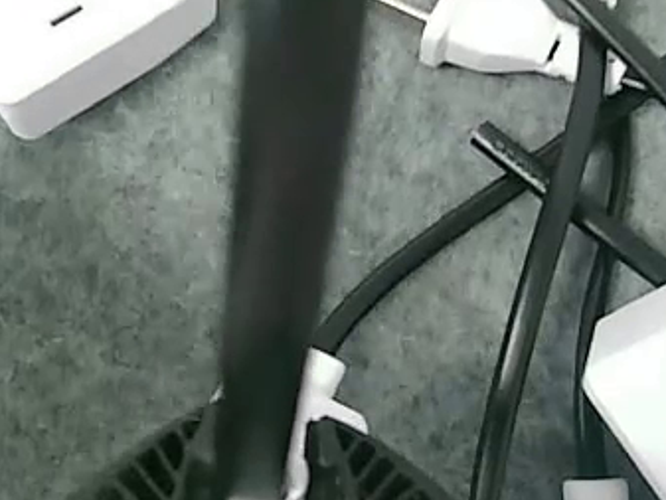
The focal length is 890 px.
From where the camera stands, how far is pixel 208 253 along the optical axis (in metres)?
0.177

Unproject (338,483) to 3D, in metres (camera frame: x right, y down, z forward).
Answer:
(0.001, 0.030, 0.112)

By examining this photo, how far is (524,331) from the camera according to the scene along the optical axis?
159 millimetres

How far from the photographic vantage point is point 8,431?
172 mm

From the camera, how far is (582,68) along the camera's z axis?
166 mm

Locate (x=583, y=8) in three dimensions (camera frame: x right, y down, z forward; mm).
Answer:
(46, -44, 167)

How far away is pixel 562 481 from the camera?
0.549 ft

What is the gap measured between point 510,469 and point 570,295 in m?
0.036

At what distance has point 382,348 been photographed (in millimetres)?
173

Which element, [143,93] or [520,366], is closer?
[520,366]

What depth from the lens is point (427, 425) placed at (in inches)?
6.69

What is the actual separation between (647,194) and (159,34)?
100 mm

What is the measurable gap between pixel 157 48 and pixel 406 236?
61mm

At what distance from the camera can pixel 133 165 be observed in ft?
0.595

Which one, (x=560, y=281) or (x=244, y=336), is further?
(x=560, y=281)

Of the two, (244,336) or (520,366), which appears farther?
(520,366)

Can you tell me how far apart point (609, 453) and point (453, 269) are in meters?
0.046

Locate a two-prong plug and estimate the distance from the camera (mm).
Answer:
(500, 16), 172 mm

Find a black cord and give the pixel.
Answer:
(293, 117)
